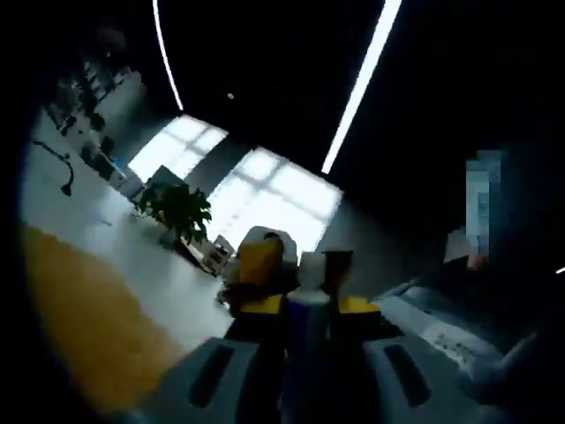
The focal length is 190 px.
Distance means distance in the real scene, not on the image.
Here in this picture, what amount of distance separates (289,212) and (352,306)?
289.1 cm

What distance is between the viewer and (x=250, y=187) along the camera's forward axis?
9.938 feet

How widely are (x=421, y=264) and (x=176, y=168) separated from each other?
16.210 feet

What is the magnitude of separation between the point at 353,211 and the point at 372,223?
0.384 metres

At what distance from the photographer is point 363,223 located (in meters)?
3.023

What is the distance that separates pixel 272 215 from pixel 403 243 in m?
2.325

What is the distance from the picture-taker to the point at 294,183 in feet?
10.460

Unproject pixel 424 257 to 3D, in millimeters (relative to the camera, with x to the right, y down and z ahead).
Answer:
(2303, 747, 2861)

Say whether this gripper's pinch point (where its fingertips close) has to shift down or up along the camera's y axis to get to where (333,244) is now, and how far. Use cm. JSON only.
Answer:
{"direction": "down", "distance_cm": 36.2}

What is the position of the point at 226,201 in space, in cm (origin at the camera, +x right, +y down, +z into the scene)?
(-122.0, -25.6, 286.7)

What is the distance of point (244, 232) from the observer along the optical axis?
2.719m

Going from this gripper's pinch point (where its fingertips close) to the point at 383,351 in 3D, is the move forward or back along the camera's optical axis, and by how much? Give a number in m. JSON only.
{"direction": "back", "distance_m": 0.071}

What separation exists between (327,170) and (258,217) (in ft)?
4.302

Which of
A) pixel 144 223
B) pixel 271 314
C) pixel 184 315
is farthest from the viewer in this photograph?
pixel 144 223

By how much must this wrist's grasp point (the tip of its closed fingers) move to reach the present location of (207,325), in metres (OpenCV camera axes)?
(-0.184, 0.167, 0.169)

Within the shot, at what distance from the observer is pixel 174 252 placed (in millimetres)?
737

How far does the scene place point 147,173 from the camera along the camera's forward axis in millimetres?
2750

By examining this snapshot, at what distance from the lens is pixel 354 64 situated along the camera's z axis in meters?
1.677

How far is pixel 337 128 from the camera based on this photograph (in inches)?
103.85

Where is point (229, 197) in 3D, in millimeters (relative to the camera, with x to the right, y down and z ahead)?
(-1188, -331, 2904)

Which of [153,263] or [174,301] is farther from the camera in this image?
[153,263]

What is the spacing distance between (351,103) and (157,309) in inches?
82.60

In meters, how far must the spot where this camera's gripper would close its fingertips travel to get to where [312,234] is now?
2.774

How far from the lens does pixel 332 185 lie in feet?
10.774

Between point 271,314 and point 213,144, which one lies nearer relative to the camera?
point 271,314

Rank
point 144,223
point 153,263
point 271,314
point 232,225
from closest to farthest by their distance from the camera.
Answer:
point 271,314 → point 153,263 → point 144,223 → point 232,225
